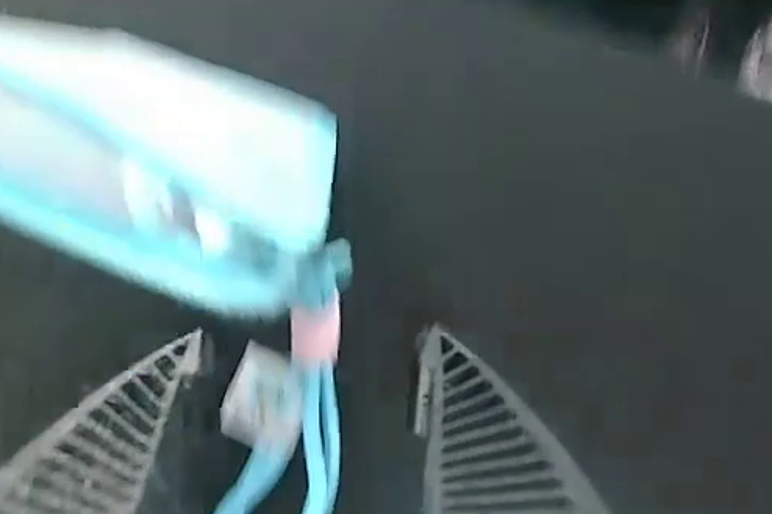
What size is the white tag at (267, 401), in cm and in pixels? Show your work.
Physical size ≈ 3.4 cm
Opposite edges: (250, 445), (284, 358)
Size in pixels = √((284 - 250)² + (445 - 358)²) = 93 px
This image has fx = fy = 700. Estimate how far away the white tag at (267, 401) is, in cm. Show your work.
Distance = focal length · physical size / size in pixels = 700 · 3.4 / 93 = 25.6 cm
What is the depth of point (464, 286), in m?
0.29
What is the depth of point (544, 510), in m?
0.09
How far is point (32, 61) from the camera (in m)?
0.18
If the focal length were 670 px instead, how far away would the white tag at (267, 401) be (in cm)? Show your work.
Distance = focal length · physical size / size in pixels = 670 · 3.4 / 93 = 24.5 cm
